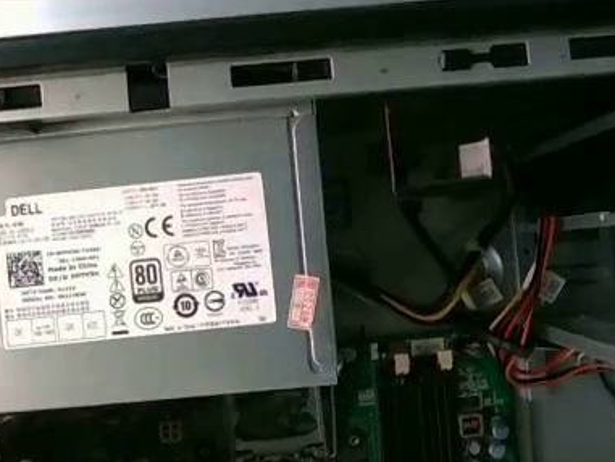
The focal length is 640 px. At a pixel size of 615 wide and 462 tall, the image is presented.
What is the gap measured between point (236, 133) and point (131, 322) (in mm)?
61

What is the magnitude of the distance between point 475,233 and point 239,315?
189 mm

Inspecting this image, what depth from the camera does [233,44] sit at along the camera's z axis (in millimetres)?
171

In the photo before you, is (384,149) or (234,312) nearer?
(234,312)

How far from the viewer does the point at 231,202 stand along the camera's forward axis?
18.0 centimetres

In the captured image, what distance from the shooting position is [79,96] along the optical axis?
17.0 centimetres

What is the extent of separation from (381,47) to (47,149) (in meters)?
0.097

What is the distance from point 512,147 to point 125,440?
0.799ft

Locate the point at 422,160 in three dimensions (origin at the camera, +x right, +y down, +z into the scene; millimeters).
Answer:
(57, -35, 322)

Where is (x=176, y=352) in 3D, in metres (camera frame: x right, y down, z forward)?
(-0.037, 0.034, 0.178)

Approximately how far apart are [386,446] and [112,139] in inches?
8.36

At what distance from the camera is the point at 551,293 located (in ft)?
0.965

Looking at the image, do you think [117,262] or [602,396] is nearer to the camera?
[117,262]

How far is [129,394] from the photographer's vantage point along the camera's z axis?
0.178m

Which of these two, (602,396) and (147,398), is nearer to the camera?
(147,398)

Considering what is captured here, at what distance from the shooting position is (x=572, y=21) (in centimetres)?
17.4

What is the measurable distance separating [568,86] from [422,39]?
5.1 centimetres

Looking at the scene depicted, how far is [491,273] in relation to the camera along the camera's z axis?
0.334 meters

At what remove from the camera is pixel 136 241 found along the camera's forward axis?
17.9 centimetres

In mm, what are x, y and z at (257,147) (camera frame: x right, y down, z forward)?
(-14, -23, 180)

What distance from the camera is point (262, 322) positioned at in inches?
7.04
